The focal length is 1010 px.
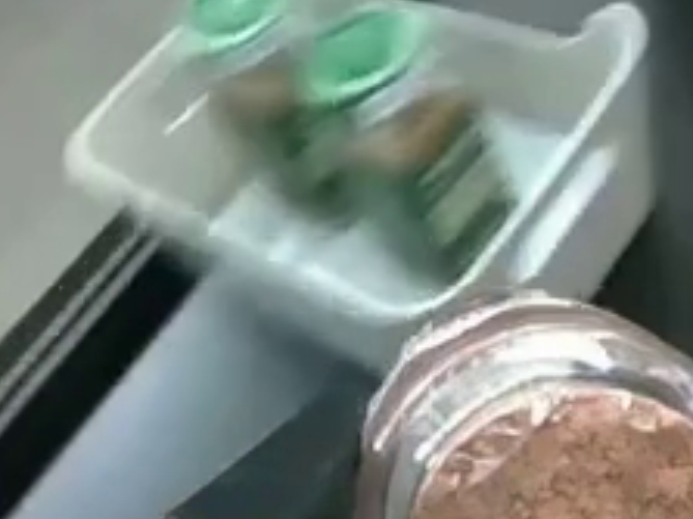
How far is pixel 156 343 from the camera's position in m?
0.441

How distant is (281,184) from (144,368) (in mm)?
97

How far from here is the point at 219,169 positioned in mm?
456

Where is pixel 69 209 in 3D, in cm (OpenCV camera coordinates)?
(-50.6, -9.3, 194.3)

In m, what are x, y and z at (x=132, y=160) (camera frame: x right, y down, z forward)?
(-0.085, -0.040, 0.419)

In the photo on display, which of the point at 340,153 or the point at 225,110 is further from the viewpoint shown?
the point at 225,110

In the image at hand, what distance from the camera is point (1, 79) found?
2315mm

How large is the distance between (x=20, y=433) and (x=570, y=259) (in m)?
0.237

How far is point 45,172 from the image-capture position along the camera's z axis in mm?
2041

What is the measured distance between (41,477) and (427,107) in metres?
0.223

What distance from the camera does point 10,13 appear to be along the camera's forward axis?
8.108ft

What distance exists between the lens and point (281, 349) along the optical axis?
411mm

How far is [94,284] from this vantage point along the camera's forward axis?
45.2cm

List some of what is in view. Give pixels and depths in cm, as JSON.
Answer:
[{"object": "small spice jar", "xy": [557, 514], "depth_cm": 8.0}]

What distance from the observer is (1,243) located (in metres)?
1.959

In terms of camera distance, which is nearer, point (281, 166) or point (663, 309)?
point (663, 309)

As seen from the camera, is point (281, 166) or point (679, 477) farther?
point (281, 166)

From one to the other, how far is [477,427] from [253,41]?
29.5 cm
